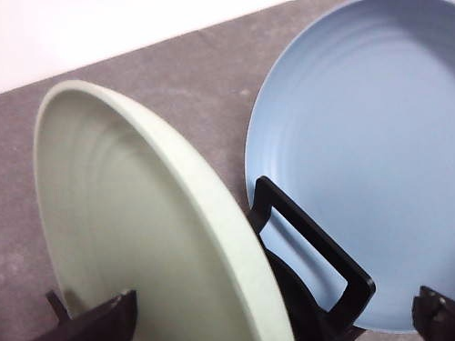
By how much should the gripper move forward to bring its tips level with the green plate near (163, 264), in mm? 48 millimeters
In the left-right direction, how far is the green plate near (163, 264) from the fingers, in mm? 50 millimeters to the left
